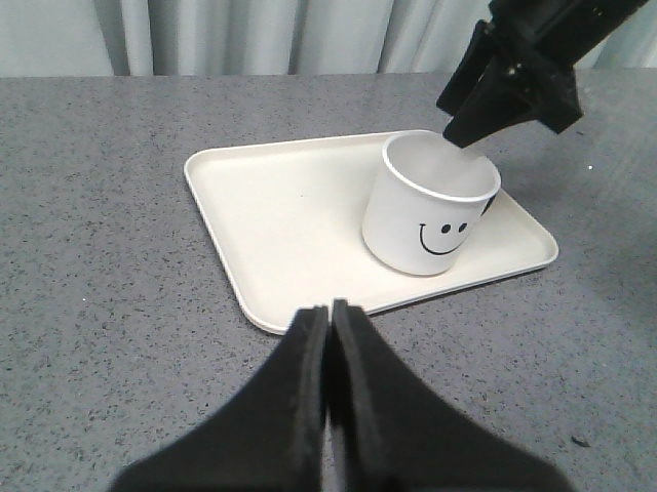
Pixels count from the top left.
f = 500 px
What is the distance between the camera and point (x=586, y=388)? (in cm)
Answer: Approx. 36.2 centimetres.
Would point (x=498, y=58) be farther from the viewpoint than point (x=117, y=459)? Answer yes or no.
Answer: Yes.
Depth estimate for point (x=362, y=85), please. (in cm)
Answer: Approx. 67.7 centimetres.
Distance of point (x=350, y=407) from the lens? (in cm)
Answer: Approx. 8.3 centimetres.
